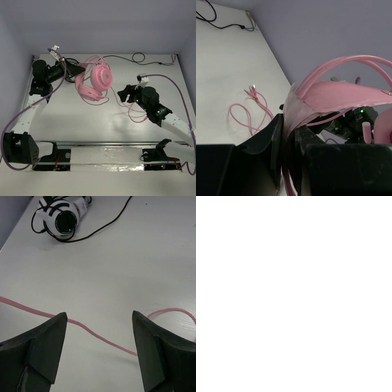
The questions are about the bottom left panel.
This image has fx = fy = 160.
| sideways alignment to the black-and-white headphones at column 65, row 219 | Left: 10 centimetres. |
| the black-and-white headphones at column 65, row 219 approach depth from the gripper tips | 36 centimetres. |
